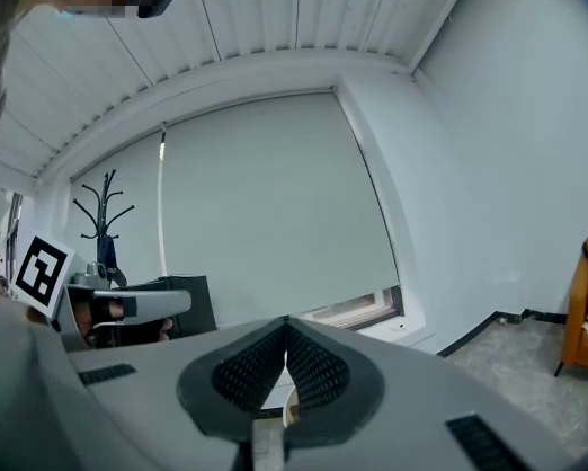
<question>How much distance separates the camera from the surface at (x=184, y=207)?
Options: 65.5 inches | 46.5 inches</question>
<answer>46.5 inches</answer>
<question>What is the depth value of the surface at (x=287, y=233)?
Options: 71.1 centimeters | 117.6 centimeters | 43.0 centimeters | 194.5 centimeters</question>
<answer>117.6 centimeters</answer>
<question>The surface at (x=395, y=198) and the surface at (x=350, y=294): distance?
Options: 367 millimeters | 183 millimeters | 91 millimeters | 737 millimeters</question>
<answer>737 millimeters</answer>
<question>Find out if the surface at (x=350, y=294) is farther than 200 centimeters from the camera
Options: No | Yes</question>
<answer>No</answer>
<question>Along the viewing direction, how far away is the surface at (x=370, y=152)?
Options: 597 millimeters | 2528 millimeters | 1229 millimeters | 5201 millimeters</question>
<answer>1229 millimeters</answer>
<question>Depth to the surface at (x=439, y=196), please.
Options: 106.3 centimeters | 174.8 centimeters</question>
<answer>106.3 centimeters</answer>
